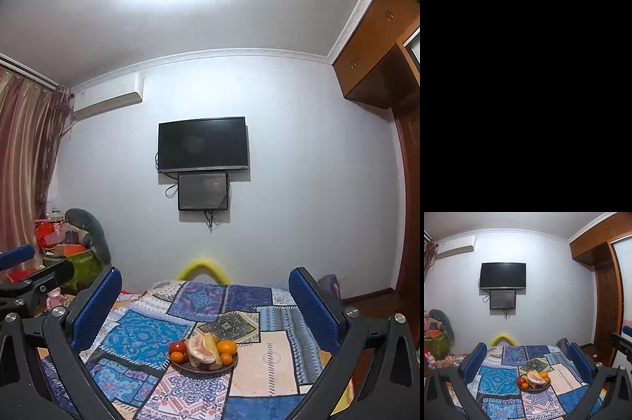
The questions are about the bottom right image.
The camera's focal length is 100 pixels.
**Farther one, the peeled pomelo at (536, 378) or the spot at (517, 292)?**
The spot at (517, 292)

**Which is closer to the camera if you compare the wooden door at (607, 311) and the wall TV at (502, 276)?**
The wall TV

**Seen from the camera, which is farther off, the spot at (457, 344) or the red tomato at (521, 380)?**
The spot at (457, 344)

